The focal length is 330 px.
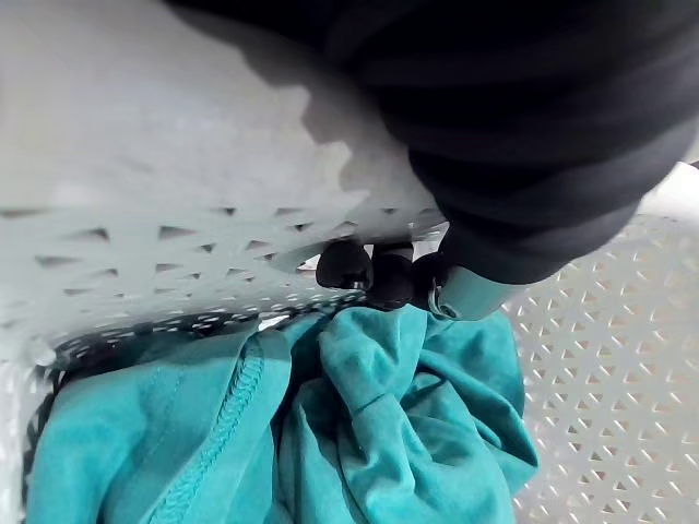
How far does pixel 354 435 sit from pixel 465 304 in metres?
0.08

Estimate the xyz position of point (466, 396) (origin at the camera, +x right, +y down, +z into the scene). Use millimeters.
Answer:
(64, 73, 193)

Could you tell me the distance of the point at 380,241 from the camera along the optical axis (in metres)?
0.10

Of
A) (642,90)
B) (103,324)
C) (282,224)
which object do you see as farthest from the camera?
(103,324)

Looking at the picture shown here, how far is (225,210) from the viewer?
72 mm

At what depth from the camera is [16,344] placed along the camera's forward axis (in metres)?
0.10

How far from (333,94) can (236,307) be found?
103mm

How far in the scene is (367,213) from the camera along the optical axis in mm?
89

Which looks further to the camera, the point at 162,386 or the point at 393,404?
the point at 393,404

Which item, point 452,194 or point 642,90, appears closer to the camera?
point 642,90

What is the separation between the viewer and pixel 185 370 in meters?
0.12

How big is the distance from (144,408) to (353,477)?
0.262 feet

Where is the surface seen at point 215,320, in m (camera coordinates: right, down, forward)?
(-0.062, 0.021, 0.144)

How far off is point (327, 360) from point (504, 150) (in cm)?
12.6

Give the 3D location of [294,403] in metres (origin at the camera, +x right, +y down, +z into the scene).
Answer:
(-0.029, 0.059, 0.149)

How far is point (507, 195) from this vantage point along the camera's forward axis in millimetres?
59

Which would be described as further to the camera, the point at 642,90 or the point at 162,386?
the point at 162,386

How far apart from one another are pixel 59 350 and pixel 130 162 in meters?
0.11

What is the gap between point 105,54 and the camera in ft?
0.13

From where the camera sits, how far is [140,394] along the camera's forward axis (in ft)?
0.38

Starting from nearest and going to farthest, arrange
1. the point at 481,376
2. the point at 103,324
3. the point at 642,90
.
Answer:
the point at 642,90 < the point at 103,324 < the point at 481,376

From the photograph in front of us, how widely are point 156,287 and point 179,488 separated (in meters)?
0.06

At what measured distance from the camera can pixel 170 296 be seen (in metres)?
0.11
